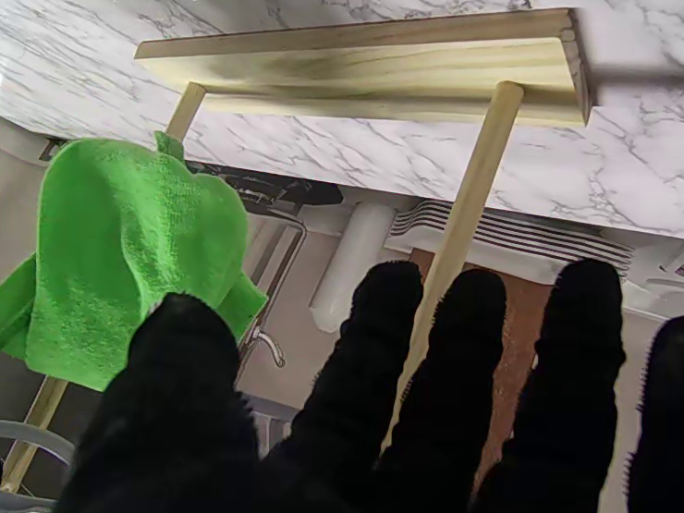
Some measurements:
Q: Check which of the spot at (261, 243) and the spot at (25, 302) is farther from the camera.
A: The spot at (261, 243).
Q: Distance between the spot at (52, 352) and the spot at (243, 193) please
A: 18 inches.
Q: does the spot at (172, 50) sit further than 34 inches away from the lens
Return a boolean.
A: False
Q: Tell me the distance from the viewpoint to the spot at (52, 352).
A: 12 inches.
